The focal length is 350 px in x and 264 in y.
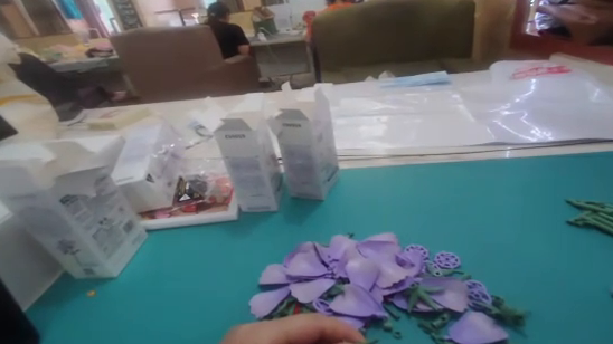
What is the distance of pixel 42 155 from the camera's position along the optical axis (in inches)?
16.67

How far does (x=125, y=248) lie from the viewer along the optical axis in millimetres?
491

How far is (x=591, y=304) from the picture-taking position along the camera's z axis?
354mm

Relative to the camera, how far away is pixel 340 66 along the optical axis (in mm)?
1611

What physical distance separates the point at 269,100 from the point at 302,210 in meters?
0.226

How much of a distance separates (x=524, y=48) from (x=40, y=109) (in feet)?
5.609

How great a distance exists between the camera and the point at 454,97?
0.938 m

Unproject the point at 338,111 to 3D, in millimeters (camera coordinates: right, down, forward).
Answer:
(88, -226, 949)

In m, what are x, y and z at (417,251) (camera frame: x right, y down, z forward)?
(0.129, 0.118, 0.430)

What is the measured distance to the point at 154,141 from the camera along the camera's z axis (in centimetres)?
59.9

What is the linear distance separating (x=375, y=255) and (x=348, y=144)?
0.416 meters

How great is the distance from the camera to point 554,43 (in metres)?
1.162

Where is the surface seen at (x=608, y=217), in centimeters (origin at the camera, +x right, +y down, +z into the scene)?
(36.5, 7.0, 44.2)

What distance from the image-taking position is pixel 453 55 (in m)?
1.526

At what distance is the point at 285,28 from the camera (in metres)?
3.957
